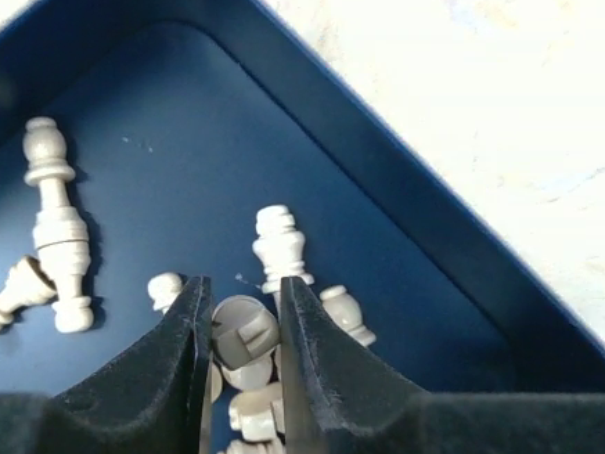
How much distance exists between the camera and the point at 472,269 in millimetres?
183

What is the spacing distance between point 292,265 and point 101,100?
0.086m

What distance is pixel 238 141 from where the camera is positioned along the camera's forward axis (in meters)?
0.205

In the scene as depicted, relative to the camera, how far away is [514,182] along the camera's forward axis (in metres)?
0.220

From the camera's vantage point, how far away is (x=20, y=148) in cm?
19.3

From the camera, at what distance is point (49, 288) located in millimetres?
179

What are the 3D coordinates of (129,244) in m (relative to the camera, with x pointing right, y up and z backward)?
(-0.058, -0.006, -0.196)

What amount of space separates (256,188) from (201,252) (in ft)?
0.094

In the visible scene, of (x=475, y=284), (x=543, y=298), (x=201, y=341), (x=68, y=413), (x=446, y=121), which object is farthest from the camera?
(x=446, y=121)

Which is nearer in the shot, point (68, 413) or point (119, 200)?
point (68, 413)

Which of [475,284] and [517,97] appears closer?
[475,284]

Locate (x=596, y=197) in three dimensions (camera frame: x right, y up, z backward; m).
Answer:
(0.105, 0.011, -0.224)

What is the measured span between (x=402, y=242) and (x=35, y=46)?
0.130m

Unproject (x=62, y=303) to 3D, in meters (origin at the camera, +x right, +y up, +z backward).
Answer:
(-0.074, -0.024, -0.179)

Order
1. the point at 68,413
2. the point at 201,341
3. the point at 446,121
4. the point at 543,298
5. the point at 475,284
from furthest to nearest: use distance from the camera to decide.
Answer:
the point at 446,121 → the point at 475,284 → the point at 543,298 → the point at 201,341 → the point at 68,413

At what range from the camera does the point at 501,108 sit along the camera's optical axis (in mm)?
224

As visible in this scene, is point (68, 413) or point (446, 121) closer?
point (68, 413)

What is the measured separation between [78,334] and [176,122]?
0.078 meters

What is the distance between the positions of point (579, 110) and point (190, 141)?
14.2 centimetres

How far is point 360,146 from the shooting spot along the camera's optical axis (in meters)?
0.176

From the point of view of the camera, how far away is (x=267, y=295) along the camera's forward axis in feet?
0.653

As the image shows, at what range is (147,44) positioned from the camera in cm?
20.4
